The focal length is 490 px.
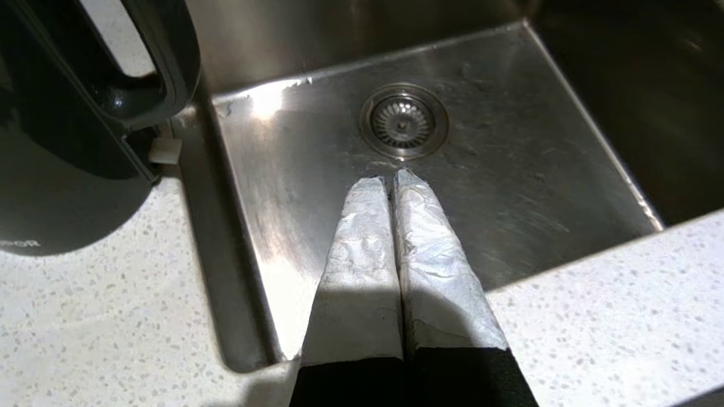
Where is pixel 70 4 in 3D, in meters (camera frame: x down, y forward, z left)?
(-0.093, 0.228, 0.137)

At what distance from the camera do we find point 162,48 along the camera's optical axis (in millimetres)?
227

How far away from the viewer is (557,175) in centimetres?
63.6

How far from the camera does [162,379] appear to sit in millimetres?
289

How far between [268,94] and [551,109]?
1.241ft

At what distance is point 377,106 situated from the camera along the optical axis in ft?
2.16

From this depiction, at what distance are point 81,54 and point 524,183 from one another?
1.705ft

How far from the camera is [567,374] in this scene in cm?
30.3

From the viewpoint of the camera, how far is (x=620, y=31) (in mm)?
585

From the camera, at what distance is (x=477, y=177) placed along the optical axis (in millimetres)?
629

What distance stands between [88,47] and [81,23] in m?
0.01

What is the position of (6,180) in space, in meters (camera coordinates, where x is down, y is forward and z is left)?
(-0.013, 0.256, 0.190)

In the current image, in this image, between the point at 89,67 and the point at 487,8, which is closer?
the point at 89,67

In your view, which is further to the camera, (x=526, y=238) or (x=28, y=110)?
(x=526, y=238)

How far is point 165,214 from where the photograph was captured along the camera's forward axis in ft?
1.11

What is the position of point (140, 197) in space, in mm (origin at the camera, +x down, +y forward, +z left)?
(-4, 333, 153)

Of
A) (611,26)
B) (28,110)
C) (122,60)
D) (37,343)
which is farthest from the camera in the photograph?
(611,26)

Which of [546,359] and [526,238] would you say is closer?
[546,359]

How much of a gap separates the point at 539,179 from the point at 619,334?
0.34 m

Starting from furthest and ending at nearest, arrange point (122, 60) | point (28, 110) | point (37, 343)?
1. point (122, 60)
2. point (37, 343)
3. point (28, 110)

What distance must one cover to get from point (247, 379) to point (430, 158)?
410 millimetres

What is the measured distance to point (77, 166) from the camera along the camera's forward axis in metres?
0.28

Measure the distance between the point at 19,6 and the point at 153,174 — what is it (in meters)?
0.14
